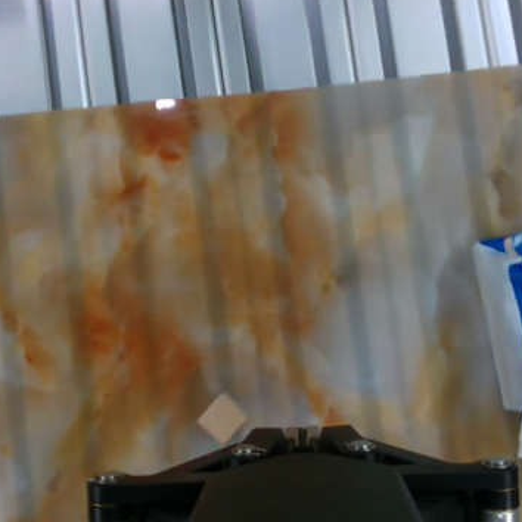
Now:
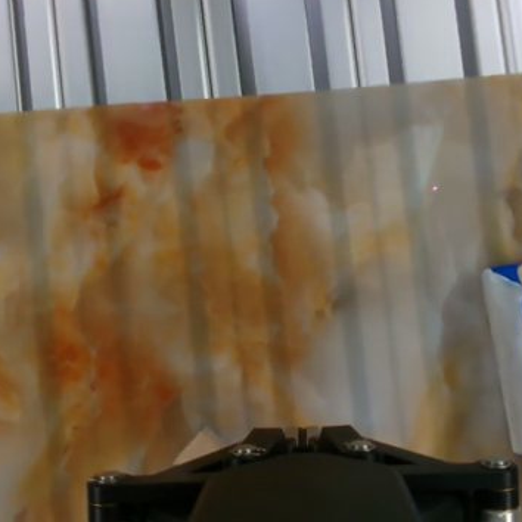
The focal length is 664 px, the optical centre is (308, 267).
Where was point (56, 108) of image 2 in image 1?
[84, 107]
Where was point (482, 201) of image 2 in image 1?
[471, 182]
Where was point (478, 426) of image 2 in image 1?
[472, 387]
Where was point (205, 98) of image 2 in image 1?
[218, 95]
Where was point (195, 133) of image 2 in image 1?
[209, 127]
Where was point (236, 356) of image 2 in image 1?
[250, 327]
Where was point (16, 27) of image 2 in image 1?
[47, 35]
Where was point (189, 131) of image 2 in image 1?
[204, 126]
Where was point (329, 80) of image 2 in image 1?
[330, 76]
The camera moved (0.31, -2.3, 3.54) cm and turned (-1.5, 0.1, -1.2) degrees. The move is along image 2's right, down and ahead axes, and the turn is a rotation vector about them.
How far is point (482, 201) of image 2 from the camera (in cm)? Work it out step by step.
In image 1: (471, 182)
Lens distortion: small
Without the rotation = (471, 182) rotated by (1.5, -0.1, 1.2) degrees = (472, 168)
Disparity in y = 168 − 201 = -33 px
Pixels from centre = 168 − 267 = -99 px
Depth = (focal length × move down − pixels from centre × move ahead) ÷ disparity = (664 × (-2.3) − (-99) × 3.54) ÷ (-33) = (-1527.2 − (-350.46)) ÷ (-33) = -1176.74 ÷ (-33) = 35.7 cm
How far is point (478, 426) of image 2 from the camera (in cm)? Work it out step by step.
In image 1: (472, 387)
Lens distortion: small
Without the rotation = (472, 387) rotated by (1.5, -0.1, 1.2) degrees = (468, 372)
Disparity in y = 372 − 426 = -54 px
Pixels from centre = 372 − 267 = 105 px
Depth = (focal length × move down − pixels from centre × move ahead) ÷ disparity = (664 × (-2.3) − 105 × 3.54) ÷ (-54) = (-1527.2 − 371.7) ÷ (-54) = -1898.9 ÷ (-54) = 35.2 cm
